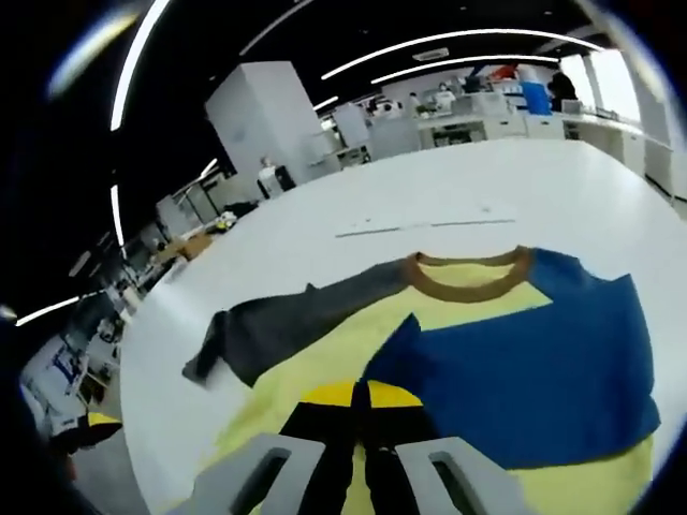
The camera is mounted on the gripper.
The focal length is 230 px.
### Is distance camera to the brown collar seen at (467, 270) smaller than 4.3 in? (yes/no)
No

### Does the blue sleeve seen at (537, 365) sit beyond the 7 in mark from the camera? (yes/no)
No

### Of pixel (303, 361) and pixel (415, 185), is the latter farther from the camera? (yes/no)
Yes

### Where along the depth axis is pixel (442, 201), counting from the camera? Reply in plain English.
Along the camera's viewing axis, pixel (442, 201) is 13.9 in out.

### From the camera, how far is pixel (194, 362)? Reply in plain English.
Pixel (194, 362) appears at a camera distance of 10.6 in.

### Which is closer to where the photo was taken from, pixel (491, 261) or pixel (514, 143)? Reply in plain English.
Between pixel (514, 143) and pixel (491, 261), the nearer to the camera turns out to be pixel (491, 261).

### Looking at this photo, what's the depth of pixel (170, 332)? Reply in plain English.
The camera's distance to pixel (170, 332) comes out to 15.9 in.

